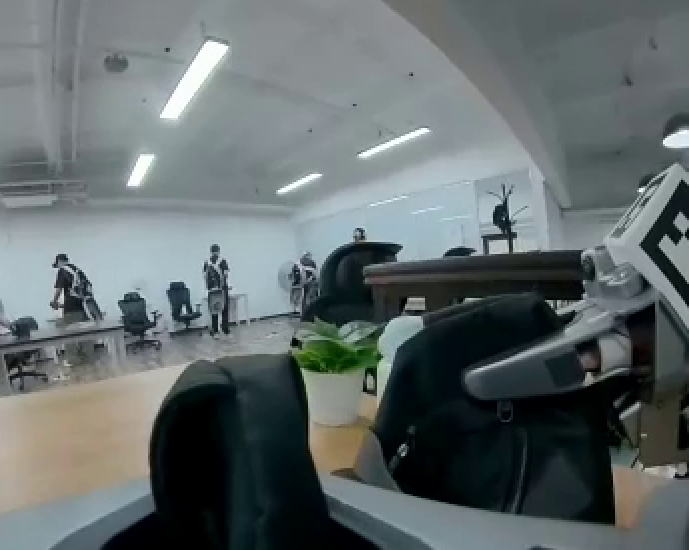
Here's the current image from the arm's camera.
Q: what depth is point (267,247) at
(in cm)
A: Around 700.0 cm.
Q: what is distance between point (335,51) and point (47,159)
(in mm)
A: Around 4747 mm.
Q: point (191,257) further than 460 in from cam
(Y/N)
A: N.
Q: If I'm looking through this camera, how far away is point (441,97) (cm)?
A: Around 498.9 cm.
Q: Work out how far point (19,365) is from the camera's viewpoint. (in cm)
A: Around 233.1 cm.
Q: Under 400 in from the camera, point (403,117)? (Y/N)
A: Y.
